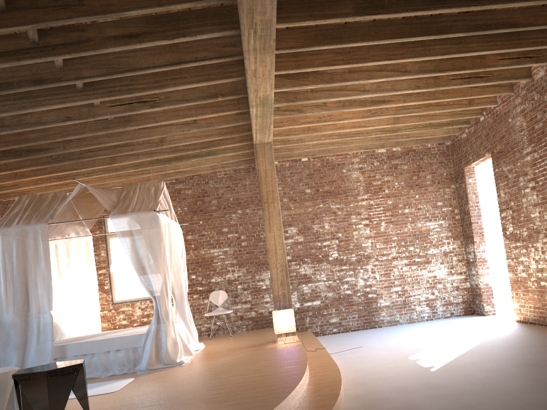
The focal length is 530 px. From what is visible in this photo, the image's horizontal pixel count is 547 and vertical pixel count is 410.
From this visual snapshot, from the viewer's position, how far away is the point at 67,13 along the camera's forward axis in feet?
14.9

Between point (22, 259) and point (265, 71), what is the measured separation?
13.7ft

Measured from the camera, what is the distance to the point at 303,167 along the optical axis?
36.2ft

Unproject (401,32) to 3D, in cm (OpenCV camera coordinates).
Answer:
(139, -188, 581)

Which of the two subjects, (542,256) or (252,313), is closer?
(542,256)

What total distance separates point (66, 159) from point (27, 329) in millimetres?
2768

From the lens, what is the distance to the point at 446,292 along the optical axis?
10.7m

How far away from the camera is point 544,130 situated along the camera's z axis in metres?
7.37

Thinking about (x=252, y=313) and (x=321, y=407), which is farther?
(x=252, y=313)

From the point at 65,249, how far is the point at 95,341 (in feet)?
8.08

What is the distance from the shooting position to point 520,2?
525 centimetres

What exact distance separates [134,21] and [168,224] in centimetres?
346

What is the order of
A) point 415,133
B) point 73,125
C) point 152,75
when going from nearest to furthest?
1. point 152,75
2. point 73,125
3. point 415,133

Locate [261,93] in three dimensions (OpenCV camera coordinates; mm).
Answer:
(-139, -1280, 6204)

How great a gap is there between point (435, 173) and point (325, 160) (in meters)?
2.37

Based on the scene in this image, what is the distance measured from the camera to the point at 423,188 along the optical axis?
11.0 meters

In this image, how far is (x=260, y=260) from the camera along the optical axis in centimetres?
1075

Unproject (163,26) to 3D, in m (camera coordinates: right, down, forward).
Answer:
(-1.03, -1.67, 5.16)

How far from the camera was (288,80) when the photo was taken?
6.94 meters

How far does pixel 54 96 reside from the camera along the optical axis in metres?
6.27

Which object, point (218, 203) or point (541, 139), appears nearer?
point (541, 139)

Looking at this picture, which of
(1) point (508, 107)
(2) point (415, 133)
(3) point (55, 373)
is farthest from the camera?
(2) point (415, 133)

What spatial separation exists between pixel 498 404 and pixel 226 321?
704 cm
